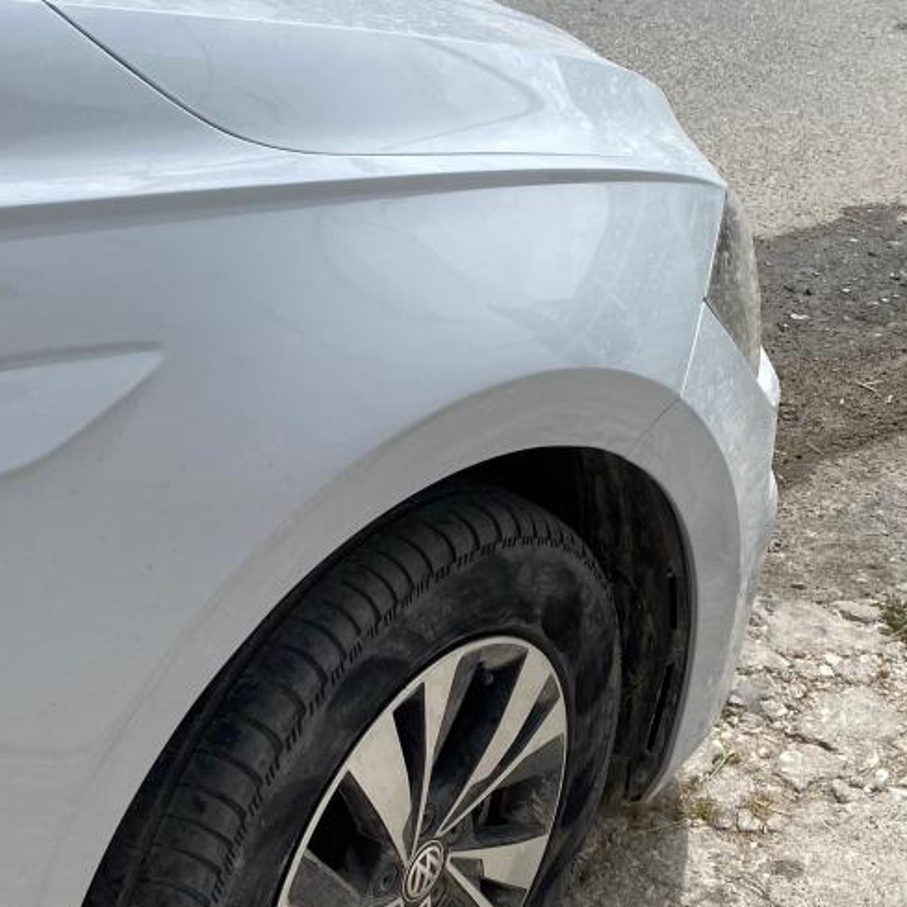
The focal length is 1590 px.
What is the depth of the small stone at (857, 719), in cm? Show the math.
Edge pixels: (796, 731), (903, 716)
Actual span ≈ 18.6 cm
Span in pixels = √((903 - 796)² + (731 - 716)²) = 108 px
Depth = focal length · actual span / span in pixels = 1590 · 18.6 / 108 = 273.8 cm
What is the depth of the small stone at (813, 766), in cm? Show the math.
Edge pixels: (776, 766), (843, 766)
Actual span ≈ 11.2 cm
Span in pixels = 843 - 776 = 67 px
Depth = focal length · actual span / span in pixels = 1590 · 11.2 / 67 = 265.8 cm
